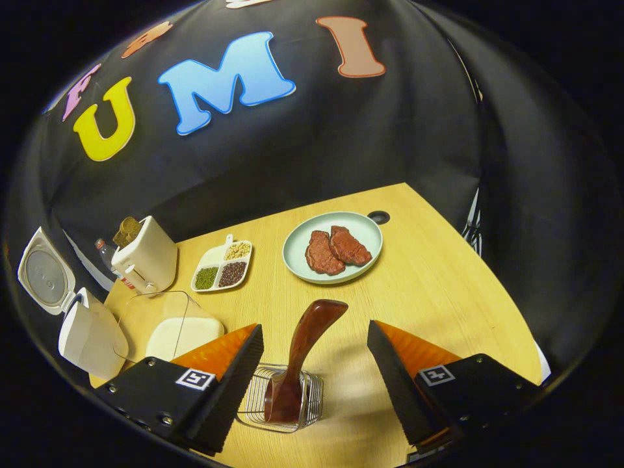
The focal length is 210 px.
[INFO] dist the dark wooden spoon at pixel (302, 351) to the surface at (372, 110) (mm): 617
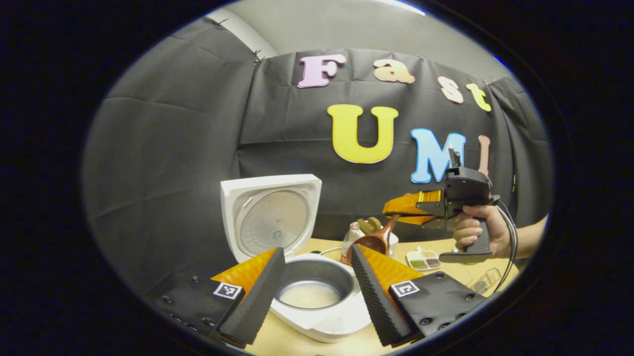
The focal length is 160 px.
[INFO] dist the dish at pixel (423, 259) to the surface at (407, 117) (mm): 806
